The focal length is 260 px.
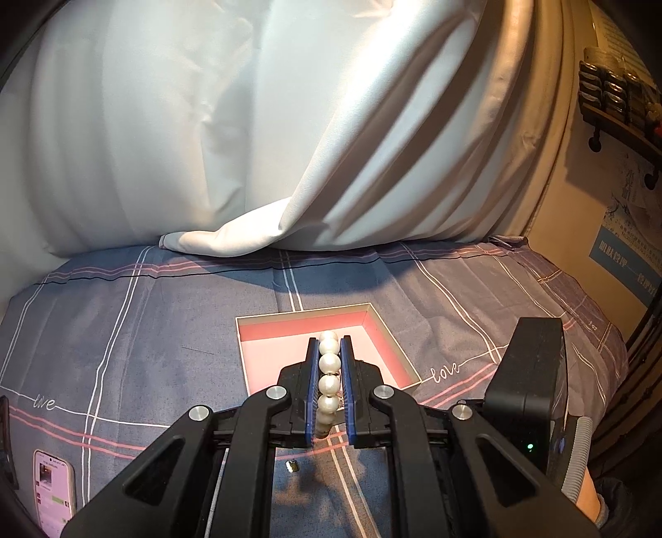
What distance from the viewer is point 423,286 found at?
19.82 inches

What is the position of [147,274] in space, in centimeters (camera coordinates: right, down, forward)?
(-34.7, -0.8, 39.1)

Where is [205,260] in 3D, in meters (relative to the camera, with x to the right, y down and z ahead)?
(-0.242, -0.036, 0.449)

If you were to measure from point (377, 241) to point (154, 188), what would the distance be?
0.447 metres

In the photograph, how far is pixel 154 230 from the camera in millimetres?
421

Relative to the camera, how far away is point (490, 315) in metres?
0.451

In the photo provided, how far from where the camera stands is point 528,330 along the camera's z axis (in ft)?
0.313

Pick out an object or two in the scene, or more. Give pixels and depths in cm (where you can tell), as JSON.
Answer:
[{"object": "small gold charm", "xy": [292, 465], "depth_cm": 21.0}, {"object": "jewelry box", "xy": [374, 326], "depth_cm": 37.1}, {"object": "pearl necklace", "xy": [329, 382]}]

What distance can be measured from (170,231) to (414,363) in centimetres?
51.1

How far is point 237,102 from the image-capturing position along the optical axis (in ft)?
0.952

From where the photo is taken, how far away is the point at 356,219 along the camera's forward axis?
0.440 meters

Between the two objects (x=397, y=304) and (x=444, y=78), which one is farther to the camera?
(x=397, y=304)

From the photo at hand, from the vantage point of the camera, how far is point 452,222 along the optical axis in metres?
0.590

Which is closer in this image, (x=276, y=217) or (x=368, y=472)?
(x=368, y=472)

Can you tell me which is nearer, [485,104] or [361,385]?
[361,385]

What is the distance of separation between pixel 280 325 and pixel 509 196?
0.786 metres

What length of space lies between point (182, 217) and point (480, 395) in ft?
1.971

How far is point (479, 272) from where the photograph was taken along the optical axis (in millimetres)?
584
